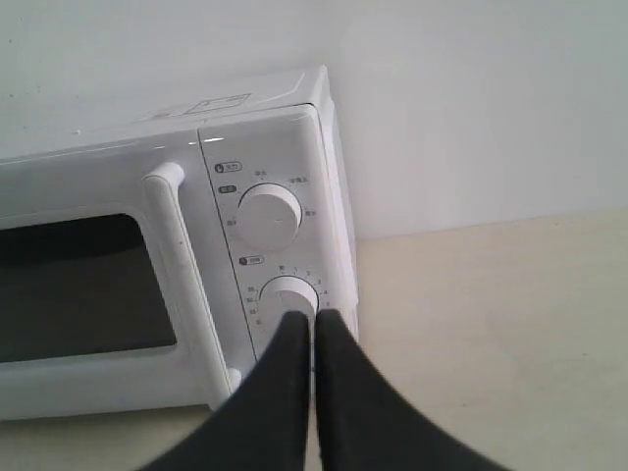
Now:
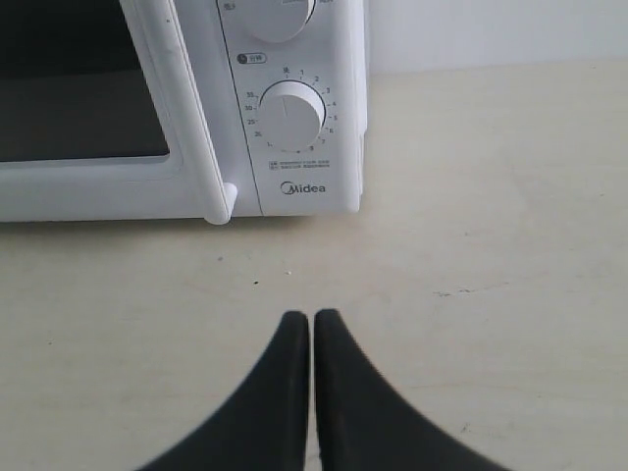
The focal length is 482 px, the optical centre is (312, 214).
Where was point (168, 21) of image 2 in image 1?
[181, 243]
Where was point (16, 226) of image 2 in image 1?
[24, 422]
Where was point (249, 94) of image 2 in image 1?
[250, 289]
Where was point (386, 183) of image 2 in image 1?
[380, 350]
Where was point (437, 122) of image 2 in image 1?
[421, 283]
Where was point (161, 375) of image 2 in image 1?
out of view
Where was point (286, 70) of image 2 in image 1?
[281, 267]
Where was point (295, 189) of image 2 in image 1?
hidden
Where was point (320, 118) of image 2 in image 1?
[314, 306]
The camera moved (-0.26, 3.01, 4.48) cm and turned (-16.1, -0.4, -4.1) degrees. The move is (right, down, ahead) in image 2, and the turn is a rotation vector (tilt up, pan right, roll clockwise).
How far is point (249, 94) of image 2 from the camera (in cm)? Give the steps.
Match in image 1: (250, 289)
Lens distortion: small
Corrected for the turn = (250, 289) rotated by (16.1, 0.4, 4.1) degrees = (253, 148)
Shift in y = 148 − 94 = 54 px
Pixels from centre = 148 − 214 = -66 px
Depth = (focal length × move down − pixels from centre × move ahead) ÷ shift = (482 × 3.01 − (-66) × 4.48) ÷ 54 = (1450.82 − (-295.68)) ÷ 54 = 1746.5 ÷ 54 = 32.3 cm
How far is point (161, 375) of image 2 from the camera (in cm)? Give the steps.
Match in image 1: out of view, so can't triangulate
Depth by eye ≈ 30.9 cm
